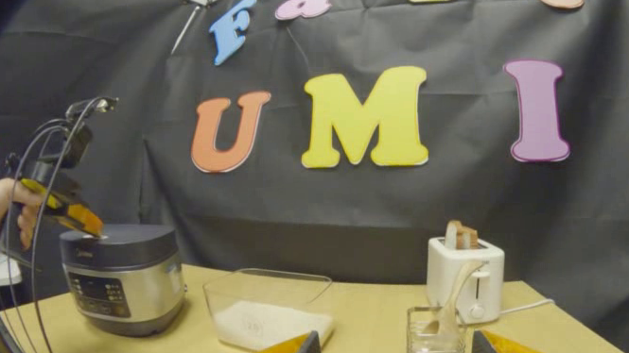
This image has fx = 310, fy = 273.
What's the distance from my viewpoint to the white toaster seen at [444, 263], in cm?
47.8 cm
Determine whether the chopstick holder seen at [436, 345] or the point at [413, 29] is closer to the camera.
The chopstick holder seen at [436, 345]
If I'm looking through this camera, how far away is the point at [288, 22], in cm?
100.8 cm
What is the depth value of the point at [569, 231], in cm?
57.0 cm
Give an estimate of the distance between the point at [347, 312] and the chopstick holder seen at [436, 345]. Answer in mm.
304 mm
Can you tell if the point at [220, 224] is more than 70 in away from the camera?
No
